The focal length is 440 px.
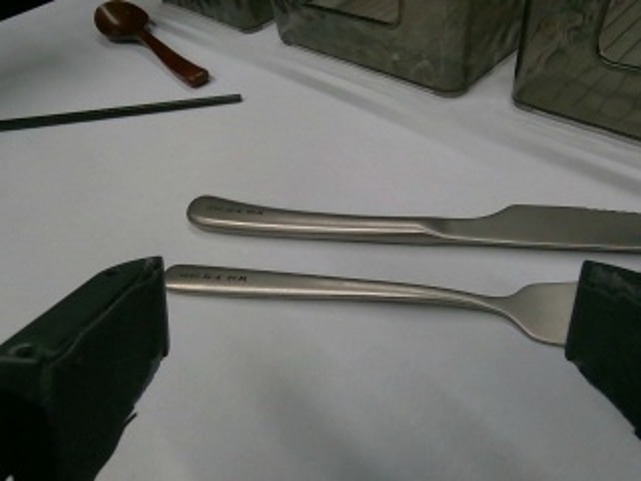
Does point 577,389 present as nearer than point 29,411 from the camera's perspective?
No

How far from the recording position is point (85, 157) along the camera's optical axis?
253 mm

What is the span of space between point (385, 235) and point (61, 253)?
0.152 metres

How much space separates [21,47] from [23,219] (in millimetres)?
257

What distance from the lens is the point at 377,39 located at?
0.232 m

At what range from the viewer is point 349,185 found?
0.193 meters

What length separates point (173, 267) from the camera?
0.182 metres

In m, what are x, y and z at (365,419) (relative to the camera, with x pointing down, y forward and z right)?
(0.053, 0.129, 0.013)

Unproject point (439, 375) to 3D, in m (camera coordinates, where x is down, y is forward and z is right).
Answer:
(0.041, 0.133, 0.037)

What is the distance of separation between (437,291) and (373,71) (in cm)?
15.3

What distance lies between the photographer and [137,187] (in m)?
0.224

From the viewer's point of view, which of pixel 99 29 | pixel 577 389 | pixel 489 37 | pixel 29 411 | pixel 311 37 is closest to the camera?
pixel 29 411

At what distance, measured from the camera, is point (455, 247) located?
162 millimetres

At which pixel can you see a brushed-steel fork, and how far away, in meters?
[377, 291], 0.153 meters

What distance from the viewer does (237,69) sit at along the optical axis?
0.284m

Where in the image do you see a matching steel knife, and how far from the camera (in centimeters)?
(459, 227), 16.4 centimeters

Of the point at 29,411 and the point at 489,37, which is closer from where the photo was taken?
the point at 29,411

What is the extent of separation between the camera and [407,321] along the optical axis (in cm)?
14.6

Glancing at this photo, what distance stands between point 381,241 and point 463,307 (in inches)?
1.65
